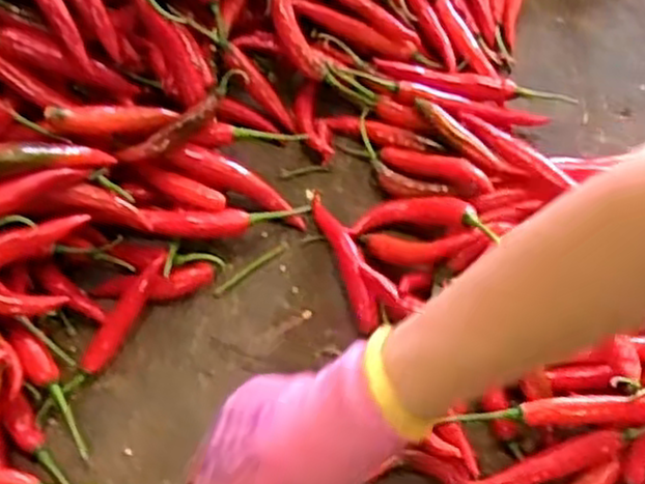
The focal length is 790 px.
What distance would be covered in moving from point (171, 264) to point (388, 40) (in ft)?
0.870

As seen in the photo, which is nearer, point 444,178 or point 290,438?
point 290,438

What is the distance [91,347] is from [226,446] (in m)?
0.202

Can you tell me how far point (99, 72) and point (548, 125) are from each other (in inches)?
14.05

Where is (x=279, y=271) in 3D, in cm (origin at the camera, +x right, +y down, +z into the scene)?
(-3.3, 2.2, 60.5)

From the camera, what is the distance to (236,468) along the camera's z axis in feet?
1.305

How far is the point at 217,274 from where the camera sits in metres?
0.598

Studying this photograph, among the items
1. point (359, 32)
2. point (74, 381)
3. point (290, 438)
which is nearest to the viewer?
point (290, 438)

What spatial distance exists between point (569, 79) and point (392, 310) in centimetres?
28.4

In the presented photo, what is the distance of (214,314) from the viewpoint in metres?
0.592

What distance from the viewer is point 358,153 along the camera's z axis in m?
0.650

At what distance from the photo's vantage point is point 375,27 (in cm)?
67.0

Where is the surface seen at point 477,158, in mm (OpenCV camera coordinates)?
(123, -66, 622)

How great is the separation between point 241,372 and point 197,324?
0.051 meters

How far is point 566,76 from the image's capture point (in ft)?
2.255

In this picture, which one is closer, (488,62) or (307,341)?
(307,341)

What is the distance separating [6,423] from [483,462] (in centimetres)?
33.0

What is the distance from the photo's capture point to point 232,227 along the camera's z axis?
0.595m

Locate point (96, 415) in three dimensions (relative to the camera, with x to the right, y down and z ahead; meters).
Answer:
(-0.162, 0.124, 0.568)

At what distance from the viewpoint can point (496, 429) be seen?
53.2cm

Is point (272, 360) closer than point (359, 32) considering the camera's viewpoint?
Yes

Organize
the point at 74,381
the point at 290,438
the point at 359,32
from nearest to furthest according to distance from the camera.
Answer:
the point at 290,438 → the point at 74,381 → the point at 359,32

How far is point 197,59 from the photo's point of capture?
2.087 feet
